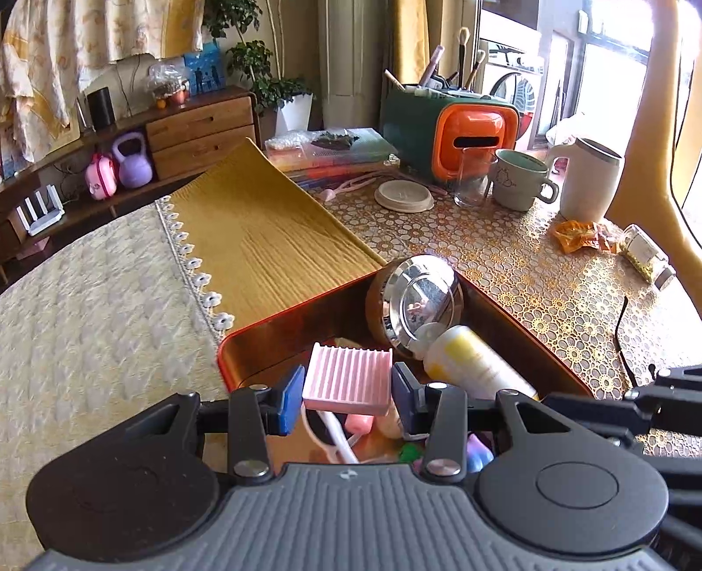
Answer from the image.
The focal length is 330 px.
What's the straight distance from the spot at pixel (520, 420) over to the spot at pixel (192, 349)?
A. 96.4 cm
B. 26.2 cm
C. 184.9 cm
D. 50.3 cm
B. 26.2 cm
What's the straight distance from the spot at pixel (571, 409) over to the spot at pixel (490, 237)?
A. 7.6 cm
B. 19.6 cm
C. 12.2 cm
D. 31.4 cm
D. 31.4 cm
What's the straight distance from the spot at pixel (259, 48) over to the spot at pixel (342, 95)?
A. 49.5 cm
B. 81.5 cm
A. 49.5 cm
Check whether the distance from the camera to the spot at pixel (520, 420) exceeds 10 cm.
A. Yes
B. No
B. No
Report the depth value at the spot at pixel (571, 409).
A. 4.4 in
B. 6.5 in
A. 4.4 in
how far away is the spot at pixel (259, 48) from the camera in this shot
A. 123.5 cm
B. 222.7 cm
A. 123.5 cm
